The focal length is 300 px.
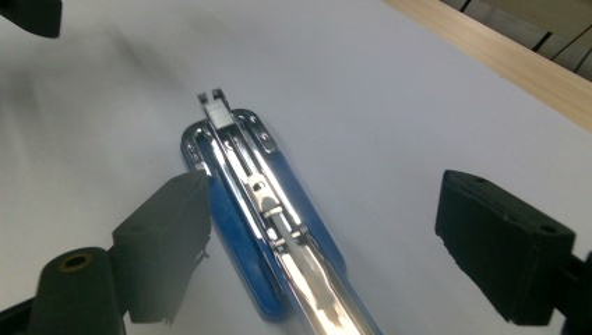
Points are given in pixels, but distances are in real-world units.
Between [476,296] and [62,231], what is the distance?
229mm

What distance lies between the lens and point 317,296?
123 millimetres

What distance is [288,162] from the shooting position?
20.4cm

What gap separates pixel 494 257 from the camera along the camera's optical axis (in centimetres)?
7.3

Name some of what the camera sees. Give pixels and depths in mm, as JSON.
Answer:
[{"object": "stapler", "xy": [259, 203], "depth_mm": 152}]

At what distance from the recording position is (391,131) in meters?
0.221

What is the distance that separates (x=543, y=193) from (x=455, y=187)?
154 mm

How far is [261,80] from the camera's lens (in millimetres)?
254

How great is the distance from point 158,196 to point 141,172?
13.4 centimetres

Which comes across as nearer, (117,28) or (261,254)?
(261,254)

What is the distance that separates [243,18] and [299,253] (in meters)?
0.268

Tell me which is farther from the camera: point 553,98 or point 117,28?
point 117,28

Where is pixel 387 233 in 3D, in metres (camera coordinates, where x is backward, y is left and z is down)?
(-0.174, -0.053, 0.038)

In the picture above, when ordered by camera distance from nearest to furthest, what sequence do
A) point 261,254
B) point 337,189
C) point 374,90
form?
point 261,254 → point 337,189 → point 374,90

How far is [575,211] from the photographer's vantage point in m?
0.184

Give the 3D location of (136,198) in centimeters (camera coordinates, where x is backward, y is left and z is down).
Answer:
(-18.5, 9.8, 2.0)

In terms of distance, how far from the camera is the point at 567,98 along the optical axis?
277 mm

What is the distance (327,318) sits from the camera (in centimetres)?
11.8
